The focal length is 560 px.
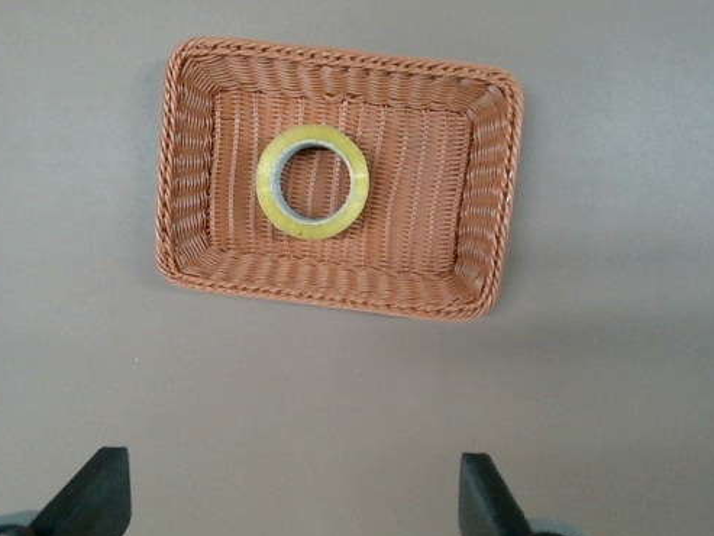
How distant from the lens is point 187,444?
648 mm

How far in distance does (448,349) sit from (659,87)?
1.155 feet

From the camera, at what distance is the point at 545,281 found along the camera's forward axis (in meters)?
0.620

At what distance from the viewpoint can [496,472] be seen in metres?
0.139

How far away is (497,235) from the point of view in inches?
21.69

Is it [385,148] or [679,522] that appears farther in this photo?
[679,522]

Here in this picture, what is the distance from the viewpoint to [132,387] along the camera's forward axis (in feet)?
2.099

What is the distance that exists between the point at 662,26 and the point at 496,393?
421 millimetres

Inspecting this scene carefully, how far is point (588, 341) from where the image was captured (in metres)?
0.629

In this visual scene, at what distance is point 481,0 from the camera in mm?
583

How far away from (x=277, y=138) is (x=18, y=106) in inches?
11.96

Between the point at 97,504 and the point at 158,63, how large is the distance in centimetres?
56.2

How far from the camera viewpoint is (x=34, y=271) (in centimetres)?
62.2

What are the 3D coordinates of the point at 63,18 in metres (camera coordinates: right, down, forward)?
(-0.316, -0.269, 0.586)

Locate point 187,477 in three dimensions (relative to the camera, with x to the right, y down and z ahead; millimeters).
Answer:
(-201, 248, 653)

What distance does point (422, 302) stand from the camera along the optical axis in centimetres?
57.2

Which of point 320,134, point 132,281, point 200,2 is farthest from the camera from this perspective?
point 132,281

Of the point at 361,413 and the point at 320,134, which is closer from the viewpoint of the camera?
the point at 320,134

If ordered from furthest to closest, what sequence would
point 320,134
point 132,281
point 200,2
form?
1. point 132,281
2. point 200,2
3. point 320,134

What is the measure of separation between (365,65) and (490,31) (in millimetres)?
150

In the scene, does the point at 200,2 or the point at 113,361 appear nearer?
the point at 200,2

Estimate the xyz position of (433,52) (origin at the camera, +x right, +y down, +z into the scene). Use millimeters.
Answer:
(80, -225, 590)

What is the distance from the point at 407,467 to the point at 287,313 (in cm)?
22.6
